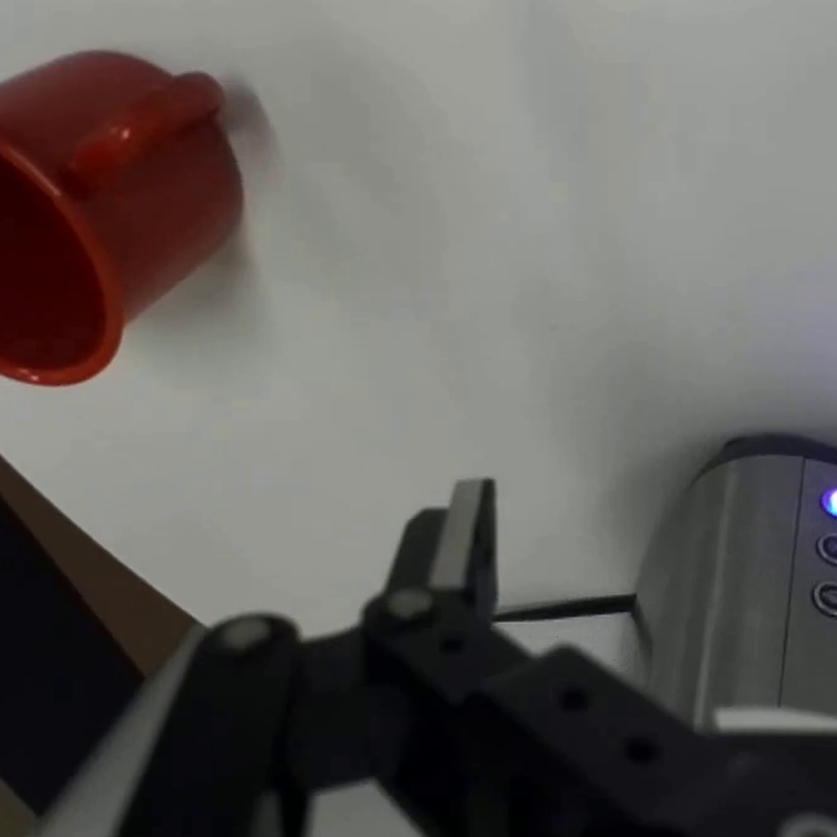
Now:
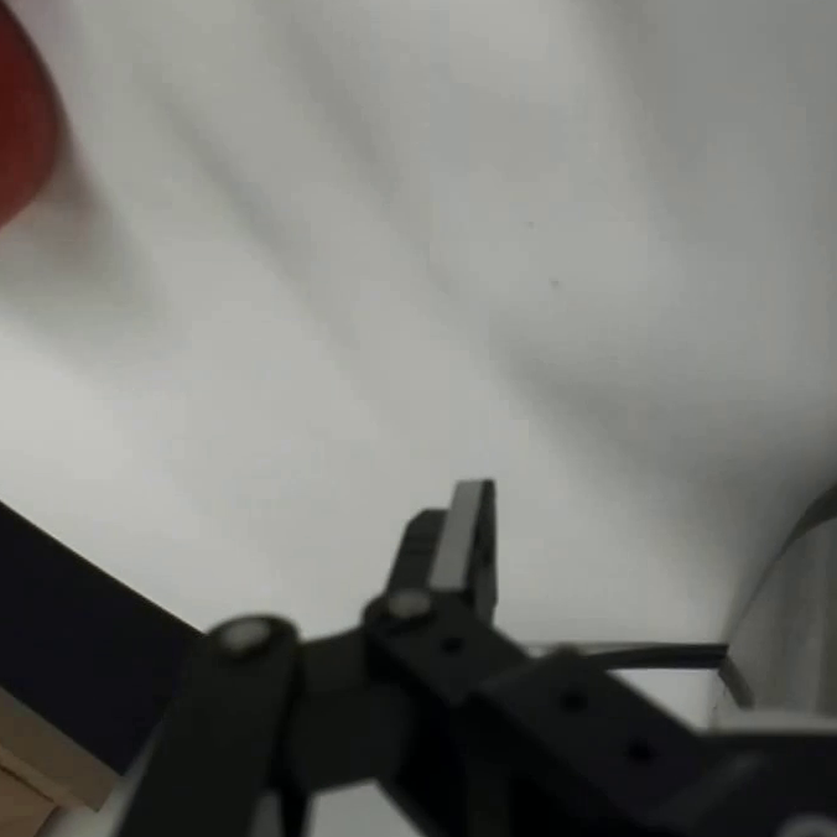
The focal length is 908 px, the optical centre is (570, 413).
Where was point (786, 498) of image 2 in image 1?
[680, 468]
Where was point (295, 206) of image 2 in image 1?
[389, 272]
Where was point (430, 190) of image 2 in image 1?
[481, 266]
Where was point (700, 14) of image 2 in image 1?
[647, 185]
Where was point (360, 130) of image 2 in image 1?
[445, 230]
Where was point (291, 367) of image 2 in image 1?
[356, 381]
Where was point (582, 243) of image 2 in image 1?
[570, 302]
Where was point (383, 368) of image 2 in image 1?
[424, 382]
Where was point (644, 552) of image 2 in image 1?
[586, 516]
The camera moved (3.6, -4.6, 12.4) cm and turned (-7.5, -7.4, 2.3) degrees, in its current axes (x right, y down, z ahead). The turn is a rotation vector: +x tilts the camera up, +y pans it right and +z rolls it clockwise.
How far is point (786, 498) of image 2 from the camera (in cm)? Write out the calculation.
Match in image 1: (680, 468)
Lens distortion: small
Without the rotation = (680, 468) rotated by (7.5, 7.4, -2.3) degrees = (802, 342)
Shift in y = 342 - 498 = -156 px
Pixels from centre = 342 - 413 = -71 px
Depth = (focal length · move down - pixels from centre · move ahead) / shift = (908 · (-4.6) - (-71) · 12.4) / (-156) = (-4176.8 - (-880.4)) / (-156) = -3296.4 / (-156) = 21.1 cm
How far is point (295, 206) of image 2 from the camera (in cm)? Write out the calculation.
Match in image 1: (389, 272)
Lens distortion: small
Without the rotation = (389, 272) rotated by (7.5, 7.4, -2.3) degrees = (497, 156)
Shift in x = 497 - 295 = 202 px
Pixels from centre = 497 - 570 = -73 px
Depth = (focal length · move right - pixels from centre · move ahead) / shift = (908 · 3.6 - (-73) · 12.4) / 202 = (3268.8 - (-905.2)) / 202 = 4174 / 202 = 20.7 cm
